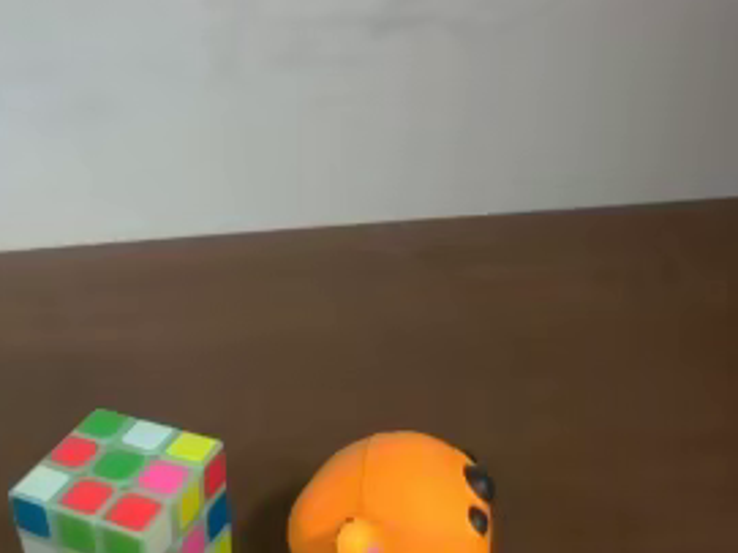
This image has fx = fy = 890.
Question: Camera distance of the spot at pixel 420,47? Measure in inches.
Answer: 23.5 inches

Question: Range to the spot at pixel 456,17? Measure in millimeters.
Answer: 594 millimeters

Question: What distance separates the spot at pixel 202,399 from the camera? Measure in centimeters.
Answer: 43.6 centimeters

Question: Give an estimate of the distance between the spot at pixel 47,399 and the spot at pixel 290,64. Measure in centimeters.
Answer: 27.6 centimeters

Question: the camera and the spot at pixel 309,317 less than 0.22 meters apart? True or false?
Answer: false

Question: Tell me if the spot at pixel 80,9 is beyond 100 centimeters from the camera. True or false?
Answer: false

